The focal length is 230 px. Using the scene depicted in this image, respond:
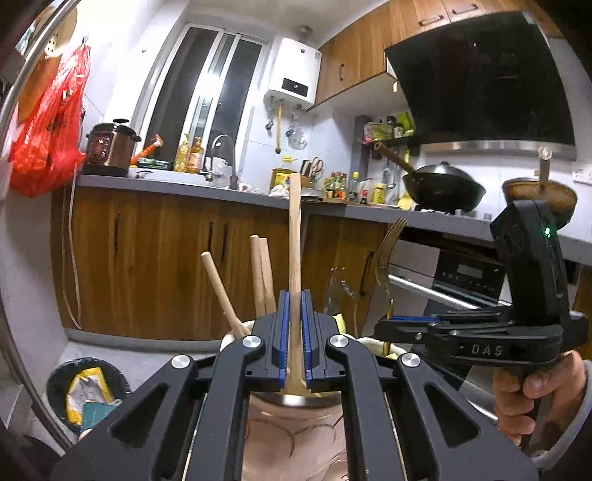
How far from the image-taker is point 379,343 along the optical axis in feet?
0.635

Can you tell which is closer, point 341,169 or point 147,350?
point 147,350

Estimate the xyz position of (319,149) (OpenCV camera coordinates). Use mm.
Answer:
(187, -654, 1501)

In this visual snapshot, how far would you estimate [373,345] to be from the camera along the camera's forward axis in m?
0.196

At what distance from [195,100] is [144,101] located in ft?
1.317

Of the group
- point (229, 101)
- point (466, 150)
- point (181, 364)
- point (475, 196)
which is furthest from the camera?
point (229, 101)

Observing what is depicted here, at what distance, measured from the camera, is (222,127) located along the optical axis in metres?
1.488

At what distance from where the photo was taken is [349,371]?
64 mm

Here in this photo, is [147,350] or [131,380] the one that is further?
[147,350]

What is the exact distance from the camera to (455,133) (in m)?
0.812

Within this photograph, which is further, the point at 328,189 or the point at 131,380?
the point at 328,189

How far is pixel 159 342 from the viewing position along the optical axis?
2.832ft

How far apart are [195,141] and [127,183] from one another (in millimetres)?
850

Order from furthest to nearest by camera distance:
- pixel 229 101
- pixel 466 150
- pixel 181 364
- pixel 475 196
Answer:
pixel 229 101 > pixel 466 150 > pixel 475 196 > pixel 181 364

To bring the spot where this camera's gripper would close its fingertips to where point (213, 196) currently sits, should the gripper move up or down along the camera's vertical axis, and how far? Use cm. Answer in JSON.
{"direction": "up", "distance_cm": 21.9}

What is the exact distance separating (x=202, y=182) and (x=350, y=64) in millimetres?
1202

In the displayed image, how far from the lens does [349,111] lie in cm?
141.8

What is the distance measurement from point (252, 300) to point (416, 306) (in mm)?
740

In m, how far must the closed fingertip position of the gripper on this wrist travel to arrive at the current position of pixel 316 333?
0.045

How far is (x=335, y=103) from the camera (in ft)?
4.379

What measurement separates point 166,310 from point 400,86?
160.4 cm

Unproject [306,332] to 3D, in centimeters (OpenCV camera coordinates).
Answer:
(0.5, 3.6, 8.6)

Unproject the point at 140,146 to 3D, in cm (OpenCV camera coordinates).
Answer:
(-106.4, -67.1, 121.6)

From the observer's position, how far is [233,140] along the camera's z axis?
153.6cm

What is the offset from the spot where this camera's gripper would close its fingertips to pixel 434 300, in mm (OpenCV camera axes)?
(334, 100, 320)

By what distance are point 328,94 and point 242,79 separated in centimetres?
73.6

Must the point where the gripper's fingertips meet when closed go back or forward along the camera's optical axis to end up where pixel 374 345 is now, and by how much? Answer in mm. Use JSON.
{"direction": "forward", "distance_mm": 64}
